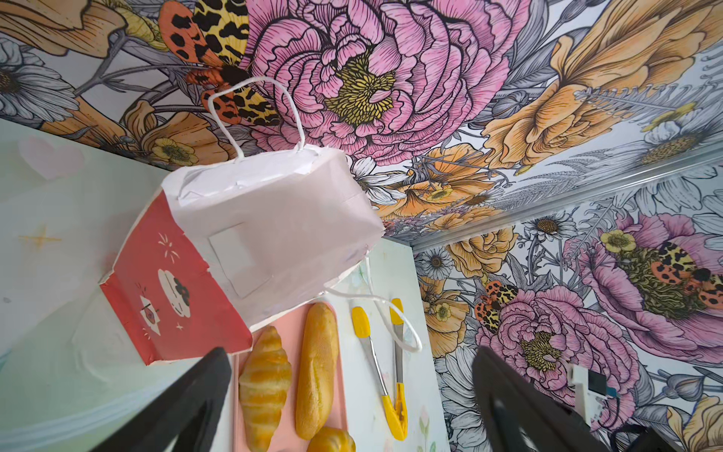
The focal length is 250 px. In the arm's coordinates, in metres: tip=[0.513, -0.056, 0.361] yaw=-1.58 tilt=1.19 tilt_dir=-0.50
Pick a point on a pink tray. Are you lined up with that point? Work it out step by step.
Pink tray: pixel (290, 325)
Where the gripper would land, going straight down: (125, 364)
Gap right in the picture ≈ 0.221 m
Gap up in the picture ≈ 0.058 m
Picture right, in the arm's axes = (cos(yaw), sin(yaw)) = (cos(-1.58), sin(-1.58)) = (-0.009, -1.000)
Picture up, in the arm's axes = (-sin(yaw), cos(yaw)) = (1.000, -0.009)
Move = gap right × picture right + gap up × picture up = 0.221 × (-0.009, -1.000) + 0.058 × (1.000, -0.009) = (0.056, -0.222) m
Goal = tip + move = (0.513, -0.056) + (0.056, -0.222) = (0.569, -0.278) m
Distance to move = √(0.056² + (-0.222)²) = 0.229 m
Lined up (within 0.02 m)? 0.229 ≥ 0.02, so no
